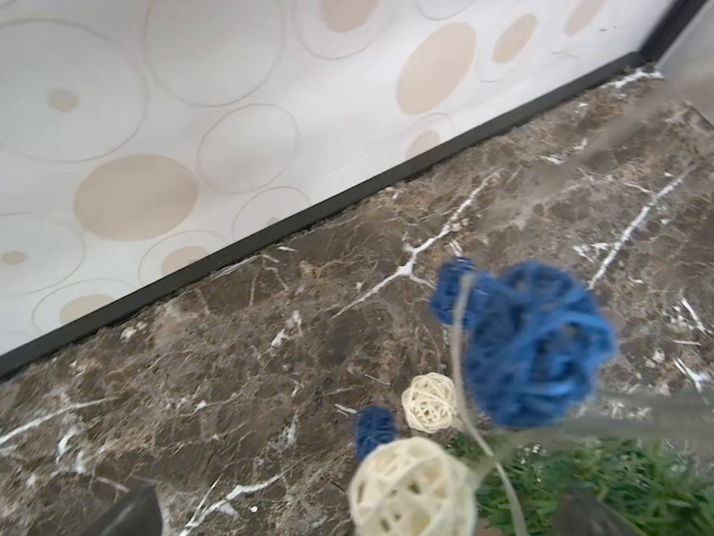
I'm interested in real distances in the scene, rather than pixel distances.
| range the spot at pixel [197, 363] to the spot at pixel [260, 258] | 12.6 cm |
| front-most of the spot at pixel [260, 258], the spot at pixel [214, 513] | the spot at pixel [214, 513] |
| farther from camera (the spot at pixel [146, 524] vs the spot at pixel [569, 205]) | the spot at pixel [569, 205] |
